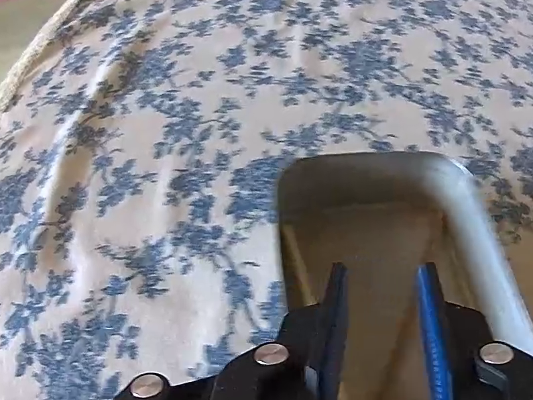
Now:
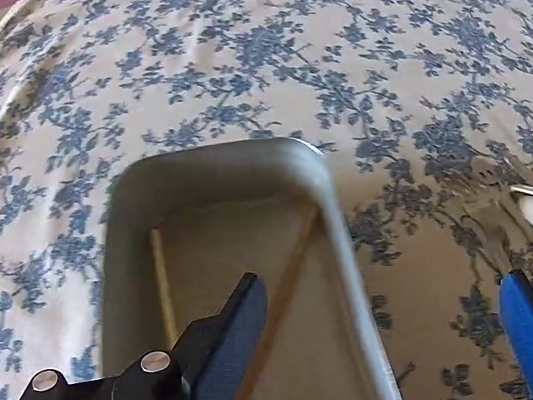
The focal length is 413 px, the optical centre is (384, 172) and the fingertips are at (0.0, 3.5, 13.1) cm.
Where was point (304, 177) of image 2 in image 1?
[440, 189]
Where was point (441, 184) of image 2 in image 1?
out of view
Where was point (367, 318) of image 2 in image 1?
[517, 312]
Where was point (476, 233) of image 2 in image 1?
out of view
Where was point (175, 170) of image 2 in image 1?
[329, 171]
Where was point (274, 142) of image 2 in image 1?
[419, 155]
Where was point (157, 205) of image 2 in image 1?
[295, 202]
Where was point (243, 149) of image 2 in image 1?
[395, 159]
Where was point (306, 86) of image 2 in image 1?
[414, 104]
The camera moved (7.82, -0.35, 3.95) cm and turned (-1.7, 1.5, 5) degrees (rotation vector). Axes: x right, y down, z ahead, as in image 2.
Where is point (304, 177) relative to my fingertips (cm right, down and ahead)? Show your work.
Match in image 1: (440, 189)
Lens distortion: small
With the camera's turn undone = (440, 189) rotated by (1.7, -1.5, -5) degrees = (430, 172)
Shift in x = 430 - 304 = 126 px
Pixels from centre = 430 - 384 = 46 px
Depth = (focal length × move right - pixels from centre × move ahead) / shift = (413 × 7.82 - 46 × 3.95) / 126 = (3229.66 - 181.7) / 126 = 3047.96 / 126 = 24.2 cm
Right of the camera = (x - centre x) × depth / focal length = (304 - 384) × 24.2 / 413 = -4.7 cm
Down from the camera = (y - centre y) × depth / focal length = (177 - 172) × 24.2 / 413 = 0.3 cm
Offset = (right, down, depth) - fingertips = (-4.7, 0.3, 24.2) - (0.0, 3.5, 13.1) = (-4.7, -3.2, 11.1) cm
If I closed now, would that point be between the fingertips? no
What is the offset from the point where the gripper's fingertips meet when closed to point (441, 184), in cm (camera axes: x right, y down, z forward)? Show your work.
Match in image 1: out of view, so can't triangulate
Depth by eye ≈ 29.2 cm
Right of the camera = (x - centre x) × depth / focal length = (441 - 384) × 29.2 / 413 = 4.0 cm
Down from the camera = (y - centre y) × depth / focal length = (184 - 172) × 29.2 / 413 = 0.8 cm
Offset = (right, down, depth) - fingertips = (4.0, 0.8, 29.2) - (0.0, 3.5, 13.1) = (4.0, -2.7, 16.1) cm
If I closed now, would that point be between the fingertips? no
